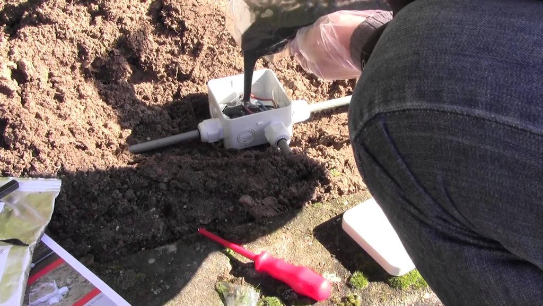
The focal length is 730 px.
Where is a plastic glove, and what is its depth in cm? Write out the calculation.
Location: (334, 43)
Edges: (299, 64), (386, 11)
Size in the image = √((386 − 299)² + (64 − 11)²) = 102 px
Actual size ≈ 13.4 cm
Depth = focal length × actual size ÷ size in the image = 730 × 13.4 ÷ 102 = 95.9 cm
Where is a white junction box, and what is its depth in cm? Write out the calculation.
Location: (256, 120)
Edges: (209, 105), (308, 115)
Size in the image = √((308 − 209)² + (115 − 105)²) = 100 px
Actual size ≈ 15.4 cm
Depth = focal length × actual size ÷ size in the image = 730 × 15.4 ÷ 100 = 112.4 cm
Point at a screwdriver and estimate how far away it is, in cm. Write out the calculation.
Location: (281, 270)
Edges: (198, 230), (330, 293)
Size in the image = √((330 − 198)² + (293 − 230)²) = 146 px
Actual size ≈ 18.6 cm
Depth = focal length × actual size ÷ size in the image = 730 × 18.6 ÷ 146 = 93.0 cm
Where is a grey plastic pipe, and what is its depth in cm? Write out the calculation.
Location: (164, 142)
Edges: (128, 150), (199, 133)
Size in the image = √((199 − 128)² + (150 − 133)²) = 73 px
Actual size ≈ 11.1 cm
Depth = focal length × actual size ÷ size in the image = 730 × 11.1 ÷ 73 = 111.0 cm
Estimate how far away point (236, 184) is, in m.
1.03
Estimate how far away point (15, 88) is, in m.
1.05
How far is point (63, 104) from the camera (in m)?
1.08
